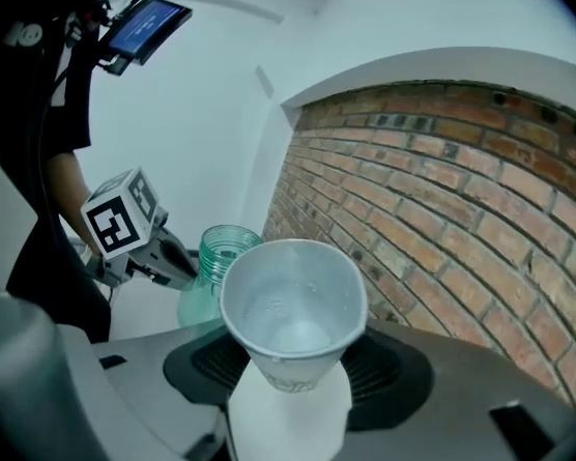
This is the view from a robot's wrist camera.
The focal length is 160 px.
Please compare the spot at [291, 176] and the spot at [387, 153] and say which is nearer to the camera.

spot at [387, 153]

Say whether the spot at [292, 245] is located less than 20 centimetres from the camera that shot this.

yep

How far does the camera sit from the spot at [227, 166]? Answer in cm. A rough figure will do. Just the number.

104

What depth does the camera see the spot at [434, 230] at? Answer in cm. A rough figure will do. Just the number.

26

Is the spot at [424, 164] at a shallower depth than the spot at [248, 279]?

nope

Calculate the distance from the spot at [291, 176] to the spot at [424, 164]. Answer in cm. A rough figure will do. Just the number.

72

